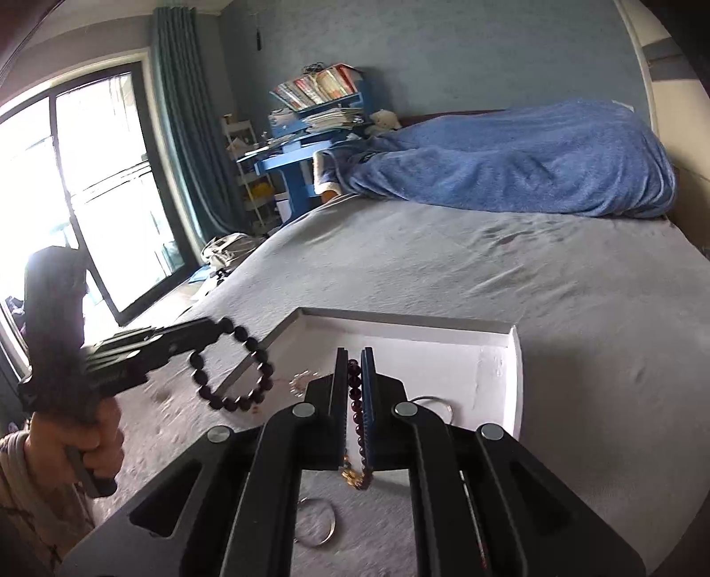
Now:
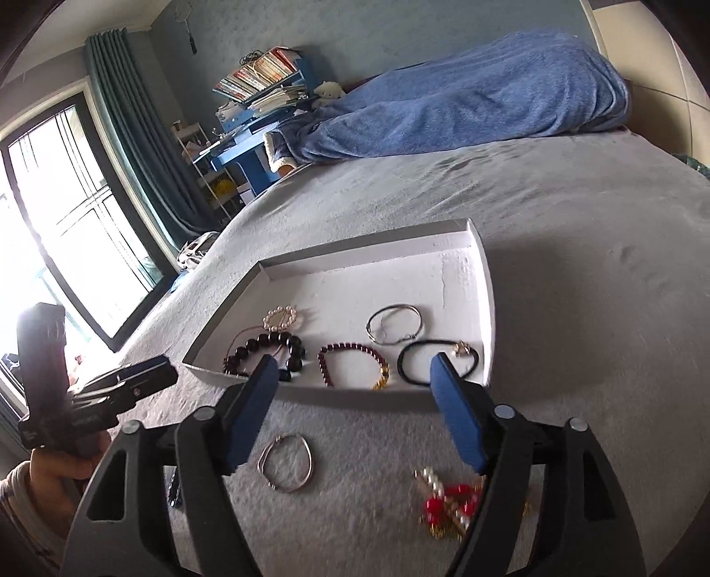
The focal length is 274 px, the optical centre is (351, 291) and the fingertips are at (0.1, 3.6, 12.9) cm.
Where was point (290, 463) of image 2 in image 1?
[312, 522]
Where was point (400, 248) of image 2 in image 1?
[443, 335]
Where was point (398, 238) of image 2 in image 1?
[444, 325]
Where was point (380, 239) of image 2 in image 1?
[426, 322]
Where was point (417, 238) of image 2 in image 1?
[461, 330]
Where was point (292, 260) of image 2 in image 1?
[334, 317]
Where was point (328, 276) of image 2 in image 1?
[366, 342]
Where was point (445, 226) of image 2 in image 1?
[490, 326]
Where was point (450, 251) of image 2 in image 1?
[487, 349]
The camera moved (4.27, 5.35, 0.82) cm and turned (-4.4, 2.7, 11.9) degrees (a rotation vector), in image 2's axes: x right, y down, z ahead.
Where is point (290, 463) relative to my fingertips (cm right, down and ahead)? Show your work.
Match in image 1: (312, 522)
Lens distortion: too large to triangulate
Estimated depth ≈ 16.5 cm
Right of the camera ≈ -4.4 cm
Down from the camera ≈ 12.4 cm
From the fingertips = (right, down, depth) − fingertips = (-4.4, 12.4, 16.5) − (0.1, 3.6, 12.9) = (-4.5, 8.8, 3.6) cm
If I closed now, would that point be between the fingertips? no
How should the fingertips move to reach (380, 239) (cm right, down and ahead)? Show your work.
Match in image 1: (426, 322)
Lens distortion: small
Without the rotation = (426, 322) rotated by (4.4, -2.7, -11.9) degrees = (415, 286)
Disparity in y = 286 − 239 = 47 px
Pixels from centre = 286 − 291 = -5 px
Depth = (focal length × move down − pixels from centre × move ahead) ÷ disparity = (274 × 5.35 − (-5) × 0.82) ÷ 47 = (1465.9 − (-4.1)) ÷ 47 = 1470 ÷ 47 = 31.3 cm
Right of the camera = (x − centre x) × depth ÷ focal length = (380 − 351) × 31.3 ÷ 274 = 3.3 cm
Down from the camera = (y − centre y) × depth ÷ focal length = (239 − 291) × 31.3 ÷ 274 = -5.9 cm
From the fingertips = (right, down, depth) − fingertips = (3.3, -5.9, 31.3) − (0.1, 3.6, 12.9) = (3.2, -9.5, 18.4) cm
If I closed now, would that point be between the fingertips? no
